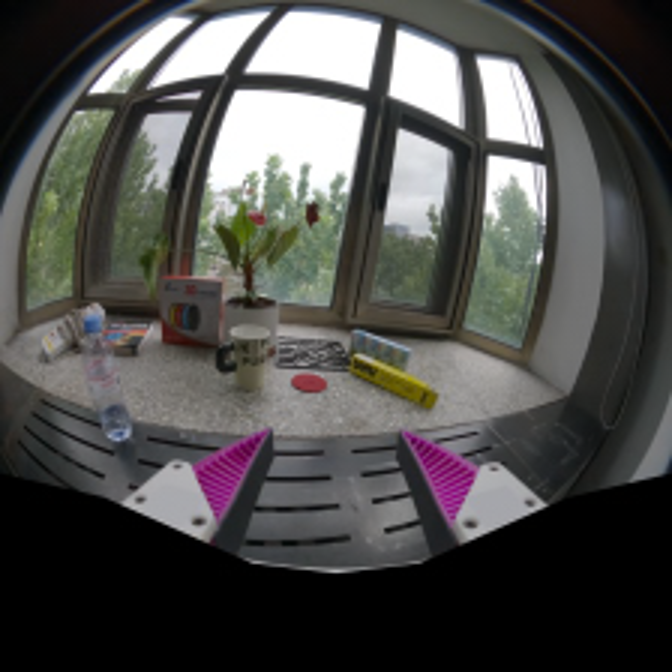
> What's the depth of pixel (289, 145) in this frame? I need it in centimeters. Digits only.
87.8
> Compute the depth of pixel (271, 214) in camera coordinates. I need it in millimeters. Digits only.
975
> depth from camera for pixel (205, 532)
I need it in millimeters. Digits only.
56
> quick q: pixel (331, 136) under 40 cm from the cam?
No.
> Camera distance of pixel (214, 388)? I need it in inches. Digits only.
21.5
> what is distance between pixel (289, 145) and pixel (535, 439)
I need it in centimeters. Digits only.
134.6
